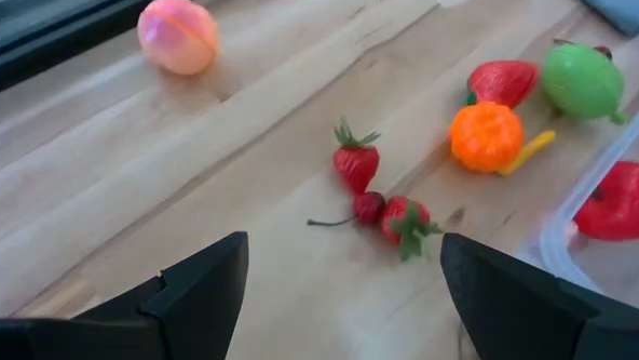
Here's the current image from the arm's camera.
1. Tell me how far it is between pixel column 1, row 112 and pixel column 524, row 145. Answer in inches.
I'd say 15.6in.
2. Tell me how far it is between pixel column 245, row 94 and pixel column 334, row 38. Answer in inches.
I'd say 3.8in.
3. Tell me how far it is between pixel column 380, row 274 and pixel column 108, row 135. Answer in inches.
I'd say 8.3in.
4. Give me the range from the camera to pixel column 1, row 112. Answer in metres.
The camera is 0.236m from pixel column 1, row 112.
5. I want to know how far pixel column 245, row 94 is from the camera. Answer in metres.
That's 0.271m.
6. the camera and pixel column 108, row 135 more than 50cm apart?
No
